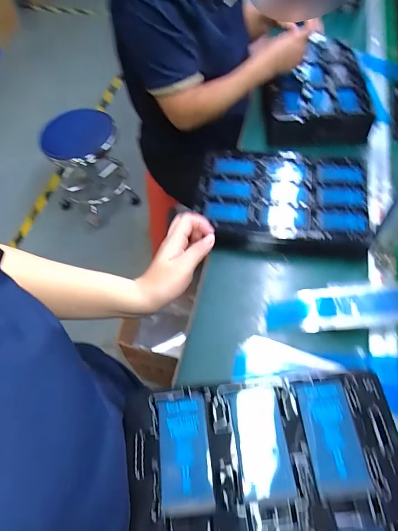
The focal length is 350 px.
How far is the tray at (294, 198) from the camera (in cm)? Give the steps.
Edge pixels: (196, 196), (367, 208)
Actual span ≈ 34.8 cm
Apparent span = sqrt((367 - 196)^2 + (208 - 196)^2) = 171 px
Depth = focal length * actual span / apparent span = 350 * 34.8 / 171 = 71.2 cm
